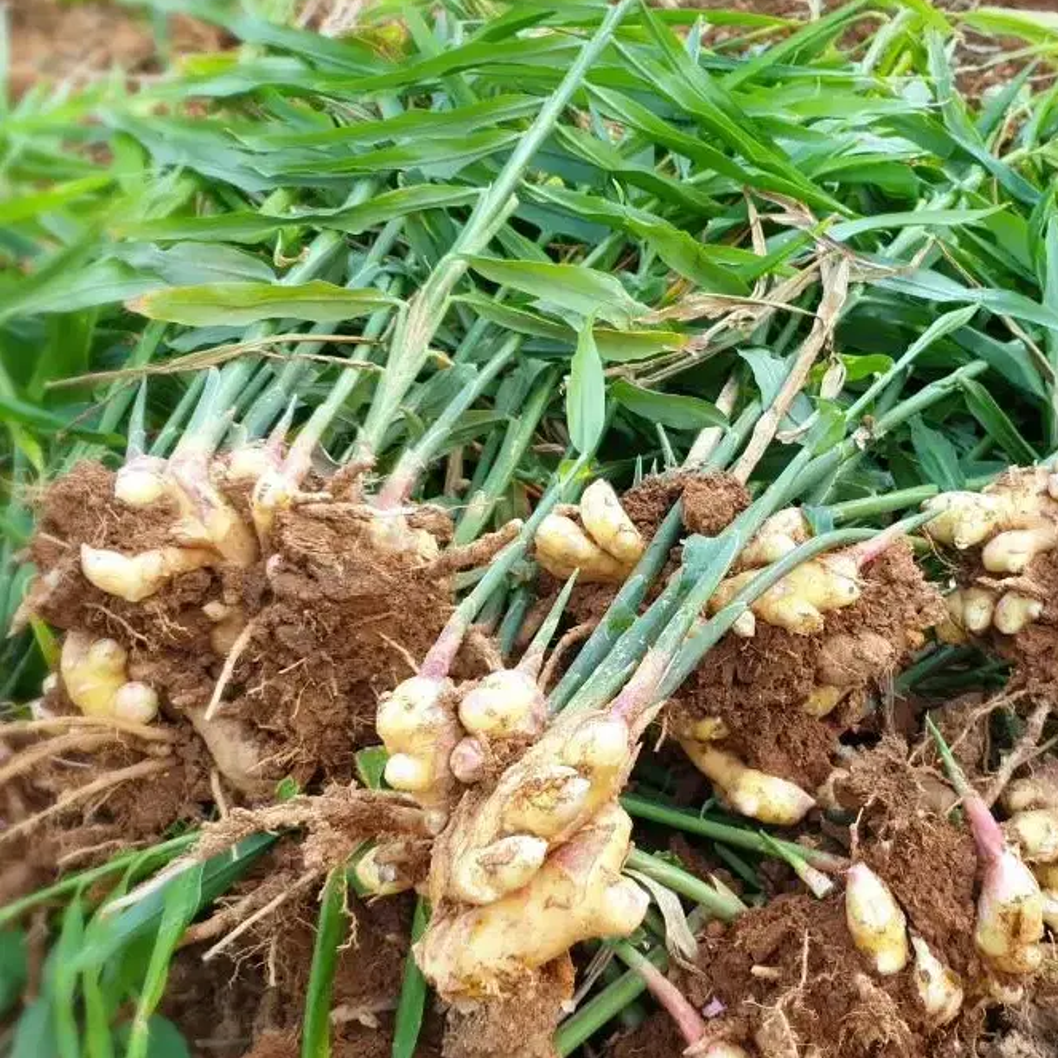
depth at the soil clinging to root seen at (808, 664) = 75.6 centimetres
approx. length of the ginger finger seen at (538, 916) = 9.1 centimetres
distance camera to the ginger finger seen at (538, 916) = 68.3 centimetres
